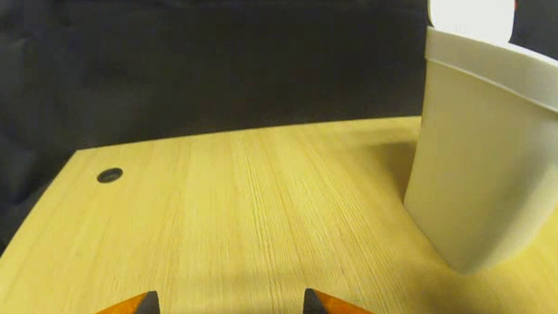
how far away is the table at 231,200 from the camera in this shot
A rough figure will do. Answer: 0.39 m.
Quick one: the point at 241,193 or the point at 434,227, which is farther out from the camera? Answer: The point at 241,193.
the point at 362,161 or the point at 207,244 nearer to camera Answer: The point at 207,244.
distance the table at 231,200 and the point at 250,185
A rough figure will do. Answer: 0.04 m.
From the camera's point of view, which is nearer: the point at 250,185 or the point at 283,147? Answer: The point at 250,185.
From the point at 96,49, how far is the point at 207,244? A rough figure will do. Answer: 0.43 m.
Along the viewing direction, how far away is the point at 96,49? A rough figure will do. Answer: 0.42 m.
